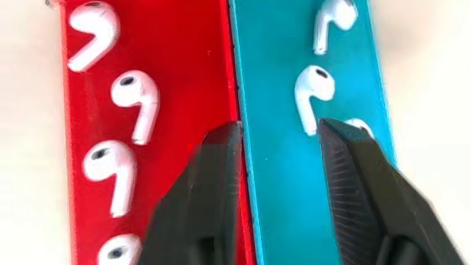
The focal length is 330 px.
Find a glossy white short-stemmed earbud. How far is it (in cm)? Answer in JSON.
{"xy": [94, 18], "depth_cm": 16.7}
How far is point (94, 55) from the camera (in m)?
0.17
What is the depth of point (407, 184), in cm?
6.8
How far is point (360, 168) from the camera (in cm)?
6.8
